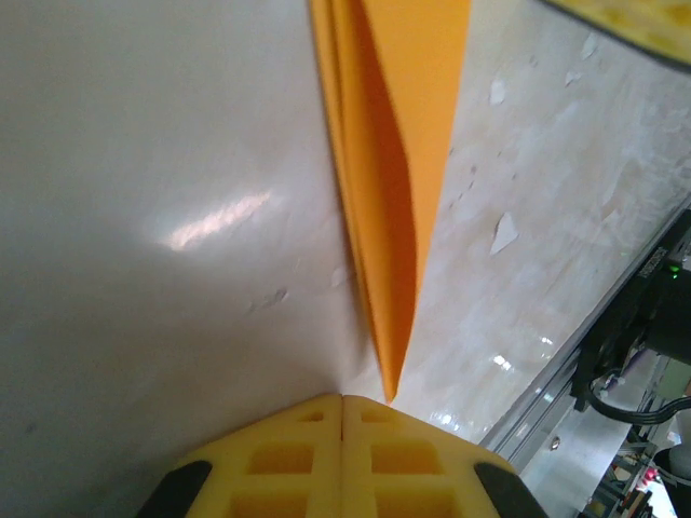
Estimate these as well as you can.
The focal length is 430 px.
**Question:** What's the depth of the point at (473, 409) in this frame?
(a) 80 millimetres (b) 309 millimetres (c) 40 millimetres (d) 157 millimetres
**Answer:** (d)

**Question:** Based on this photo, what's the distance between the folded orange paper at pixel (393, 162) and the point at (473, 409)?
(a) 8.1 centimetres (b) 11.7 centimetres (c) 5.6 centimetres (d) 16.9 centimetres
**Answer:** (b)

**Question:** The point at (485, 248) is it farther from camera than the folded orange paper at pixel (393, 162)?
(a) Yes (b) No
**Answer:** (a)

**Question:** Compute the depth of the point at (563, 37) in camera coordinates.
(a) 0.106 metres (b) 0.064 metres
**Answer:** (a)

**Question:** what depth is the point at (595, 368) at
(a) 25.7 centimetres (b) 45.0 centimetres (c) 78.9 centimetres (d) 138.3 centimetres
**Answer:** (a)

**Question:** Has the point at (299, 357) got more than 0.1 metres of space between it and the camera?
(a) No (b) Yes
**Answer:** (a)

